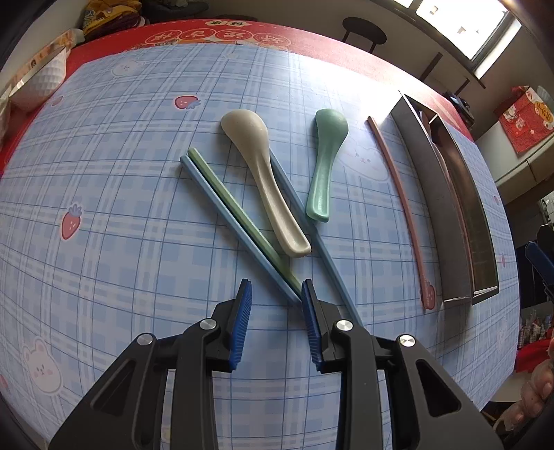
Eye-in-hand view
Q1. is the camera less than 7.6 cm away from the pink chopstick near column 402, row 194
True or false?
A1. false

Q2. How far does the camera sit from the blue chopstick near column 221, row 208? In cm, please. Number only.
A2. 13.9

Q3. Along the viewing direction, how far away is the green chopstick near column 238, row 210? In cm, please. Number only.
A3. 14.1

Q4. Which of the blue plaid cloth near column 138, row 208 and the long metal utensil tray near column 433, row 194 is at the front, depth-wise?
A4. blue plaid cloth

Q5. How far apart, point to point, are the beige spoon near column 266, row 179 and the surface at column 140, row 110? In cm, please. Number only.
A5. 15.9

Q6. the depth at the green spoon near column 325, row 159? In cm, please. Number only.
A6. 17.2

